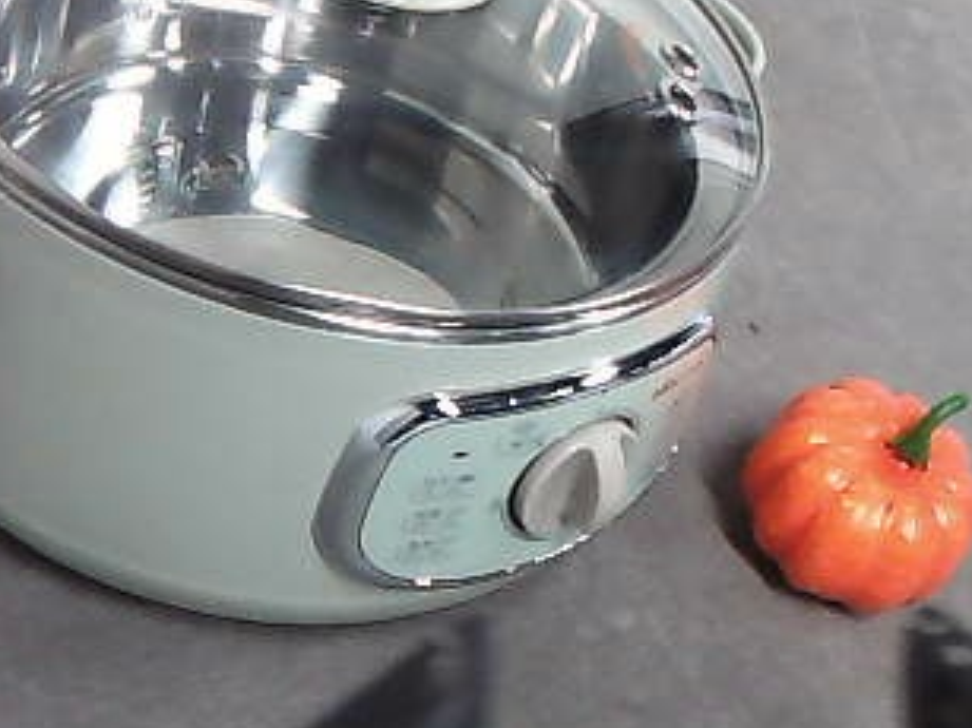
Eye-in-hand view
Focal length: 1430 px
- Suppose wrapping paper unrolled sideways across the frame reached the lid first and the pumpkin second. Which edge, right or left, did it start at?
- Left
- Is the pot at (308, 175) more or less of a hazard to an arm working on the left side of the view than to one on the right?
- More
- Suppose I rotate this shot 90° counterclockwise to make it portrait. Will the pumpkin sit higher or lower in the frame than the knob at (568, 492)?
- Higher
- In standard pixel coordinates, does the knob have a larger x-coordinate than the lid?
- Yes
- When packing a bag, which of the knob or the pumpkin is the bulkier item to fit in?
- The pumpkin
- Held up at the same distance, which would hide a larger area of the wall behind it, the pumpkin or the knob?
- The pumpkin
